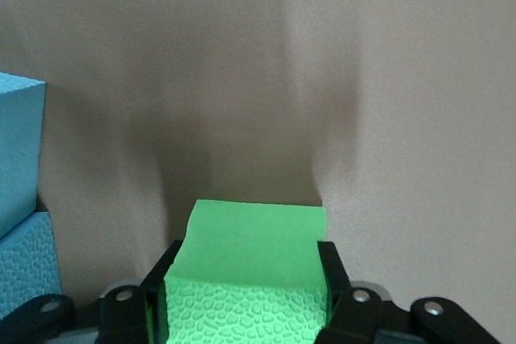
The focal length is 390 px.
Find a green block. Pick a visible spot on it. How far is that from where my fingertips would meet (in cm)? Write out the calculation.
Where the fingertips would meet: pixel (252, 274), depth: about 16.4 cm
Green block: pixel (246, 284), depth: about 12.3 cm
Ahead = object depth - fingertip depth = 12.3 - 16.4 = -4.1 cm
Right of the fingertips: about 0.1 cm
Down from the fingertips: about -1.2 cm
Distance = sqrt(ahead^2 + right^2 + down^2) = sqrt((-4.1)^2 + 0.1^2 + (-1.2)^2) = 4.3 cm
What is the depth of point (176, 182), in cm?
17.6
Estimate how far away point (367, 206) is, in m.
0.184
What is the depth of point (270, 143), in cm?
17.3
